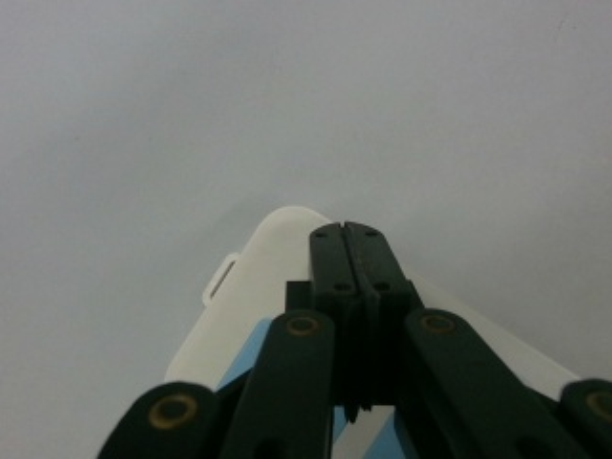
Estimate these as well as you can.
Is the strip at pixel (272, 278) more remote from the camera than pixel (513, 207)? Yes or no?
no

